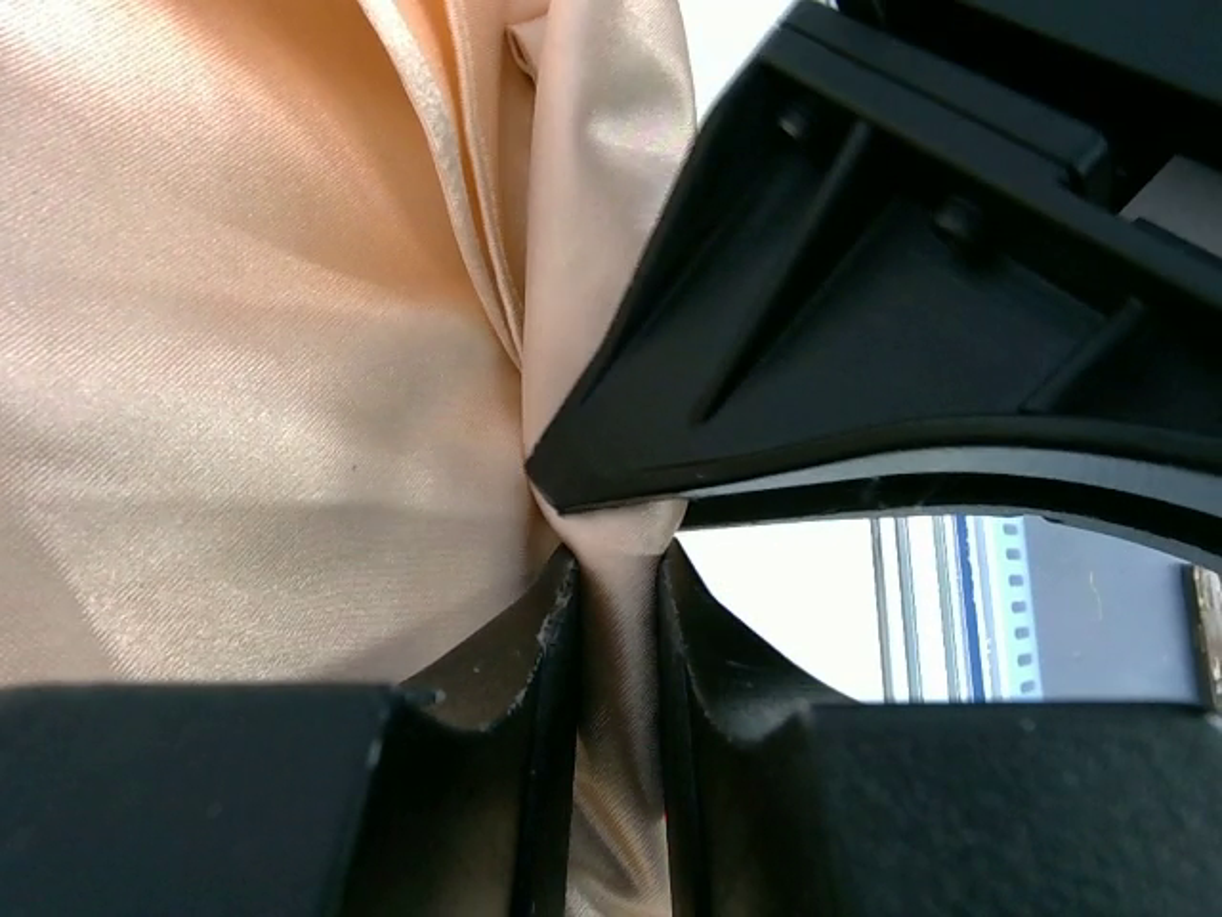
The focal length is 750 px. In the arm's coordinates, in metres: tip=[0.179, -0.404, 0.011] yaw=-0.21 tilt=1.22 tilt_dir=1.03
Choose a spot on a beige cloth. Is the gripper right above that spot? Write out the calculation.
Beige cloth: pixel (319, 239)
Spot straight below the gripper: (613, 555)
Error right in the image ~ -0.060 m
Error up in the image ~ 0.048 m
Image right, in the arm's axes = (cos(yaw), sin(yaw)) = (cos(-0.21), sin(-0.21)) = (0.978, -0.208)
Image up, in the arm's axes = (-sin(yaw), cos(yaw)) = (0.208, 0.978)
Move = error right * image right + error up * image up = -0.060 * (0.978, -0.208) + 0.048 * (0.208, 0.978) = (-0.049, 0.059) m
Target = tip + move = (0.179, -0.404) + (-0.049, 0.059) = (0.130, -0.345) m
Length of the move = sqrt((-0.049)**2 + 0.059**2) = 0.077 m
Lined up (within 0.02 m)? 0.077 >= 0.02, so no
